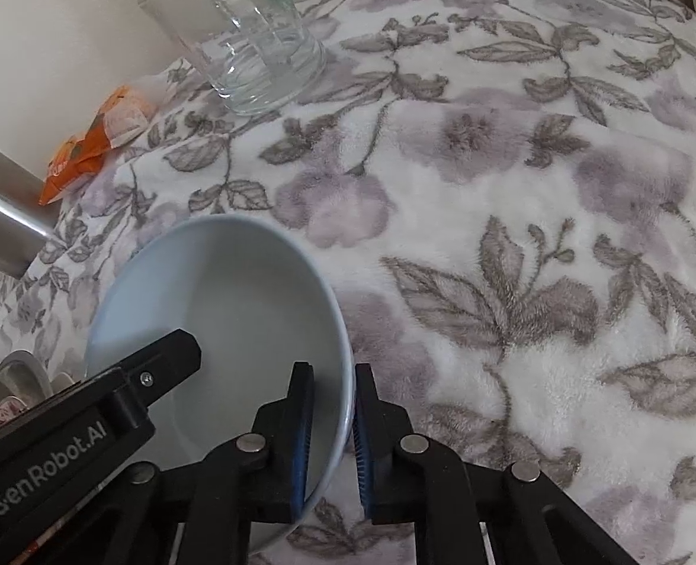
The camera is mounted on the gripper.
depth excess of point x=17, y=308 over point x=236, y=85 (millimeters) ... 72
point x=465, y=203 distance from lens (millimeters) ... 144
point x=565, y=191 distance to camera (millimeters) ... 128
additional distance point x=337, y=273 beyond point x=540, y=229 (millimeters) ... 26
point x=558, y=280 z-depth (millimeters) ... 118
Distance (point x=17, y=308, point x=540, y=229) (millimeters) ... 479
